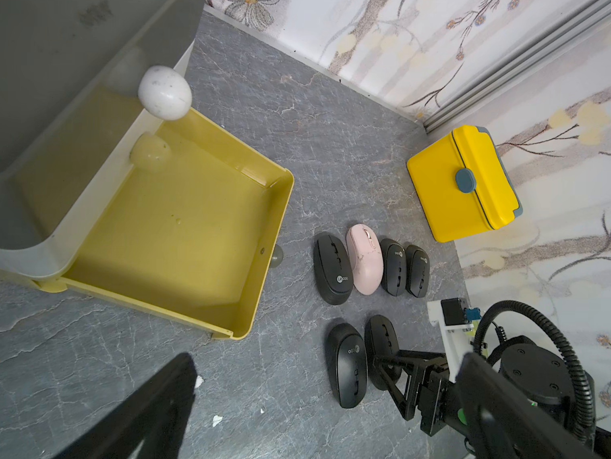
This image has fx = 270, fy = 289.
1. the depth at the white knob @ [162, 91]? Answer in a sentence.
The range from the camera to the white knob @ [162, 91] is 150 millimeters.
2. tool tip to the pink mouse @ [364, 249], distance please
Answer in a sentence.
Measured at the fingertips, my distance to the pink mouse @ [364, 249] is 347 millimeters.
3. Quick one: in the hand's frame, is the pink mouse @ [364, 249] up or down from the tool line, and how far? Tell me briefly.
You'd move 157 millimeters down.
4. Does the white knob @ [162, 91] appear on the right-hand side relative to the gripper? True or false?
False
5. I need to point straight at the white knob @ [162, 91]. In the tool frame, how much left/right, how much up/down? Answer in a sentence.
It's 89 millimeters left and 77 millimeters up in the gripper's frame.
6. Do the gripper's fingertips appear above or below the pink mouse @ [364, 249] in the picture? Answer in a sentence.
In the picture, the gripper's fingertips are below the pink mouse @ [364, 249].
